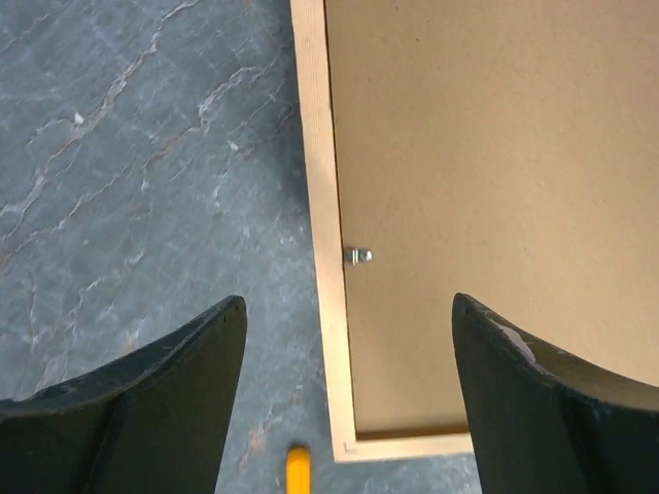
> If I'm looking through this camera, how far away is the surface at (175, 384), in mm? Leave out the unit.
91
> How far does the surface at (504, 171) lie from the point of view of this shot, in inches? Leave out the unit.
9.3
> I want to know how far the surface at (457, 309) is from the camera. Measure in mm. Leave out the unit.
136
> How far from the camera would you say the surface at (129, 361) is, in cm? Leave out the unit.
9.3
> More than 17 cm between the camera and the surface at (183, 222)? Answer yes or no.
Yes.
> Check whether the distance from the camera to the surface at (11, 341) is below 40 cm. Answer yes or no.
Yes.
